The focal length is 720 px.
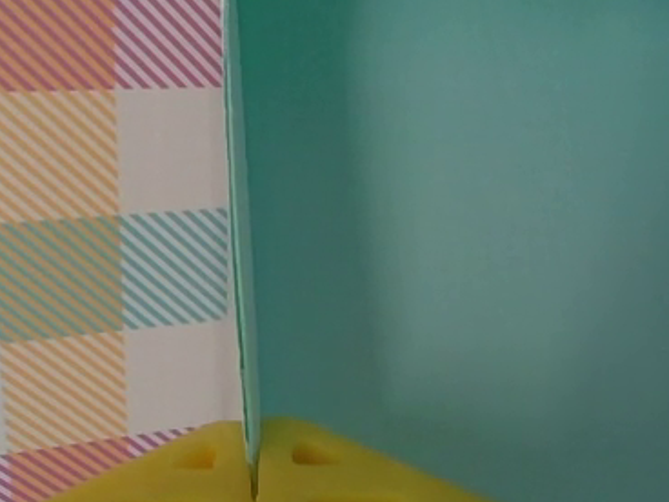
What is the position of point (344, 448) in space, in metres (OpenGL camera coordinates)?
(0.001, -0.022, -0.083)

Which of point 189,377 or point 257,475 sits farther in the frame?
point 189,377

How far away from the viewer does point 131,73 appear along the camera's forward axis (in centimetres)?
46.0

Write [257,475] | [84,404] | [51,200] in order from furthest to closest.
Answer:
1. [84,404]
2. [51,200]
3. [257,475]

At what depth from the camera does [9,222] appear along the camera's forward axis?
1.505 ft

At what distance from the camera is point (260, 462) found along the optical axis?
7.9cm

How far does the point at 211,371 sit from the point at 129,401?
0.065 m

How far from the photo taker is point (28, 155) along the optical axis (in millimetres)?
450

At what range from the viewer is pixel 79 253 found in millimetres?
485

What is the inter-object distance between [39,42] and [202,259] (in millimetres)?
190

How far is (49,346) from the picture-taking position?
19.58 inches

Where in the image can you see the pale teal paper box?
(497, 261)

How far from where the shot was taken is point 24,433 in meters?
0.510

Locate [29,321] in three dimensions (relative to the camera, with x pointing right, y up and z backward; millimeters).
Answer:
(-214, -50, -486)

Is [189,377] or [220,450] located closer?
[220,450]

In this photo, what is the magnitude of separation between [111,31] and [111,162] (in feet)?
0.289

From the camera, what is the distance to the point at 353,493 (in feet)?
0.244

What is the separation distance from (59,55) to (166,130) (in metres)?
0.087
